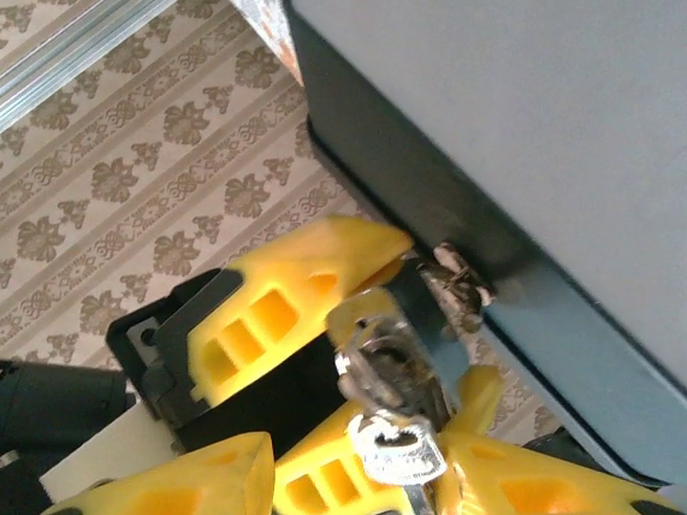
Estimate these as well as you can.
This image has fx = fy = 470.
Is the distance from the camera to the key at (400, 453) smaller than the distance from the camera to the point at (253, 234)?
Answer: Yes.
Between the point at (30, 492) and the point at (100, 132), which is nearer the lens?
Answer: The point at (30, 492).
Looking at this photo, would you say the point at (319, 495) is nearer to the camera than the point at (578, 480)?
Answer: No.
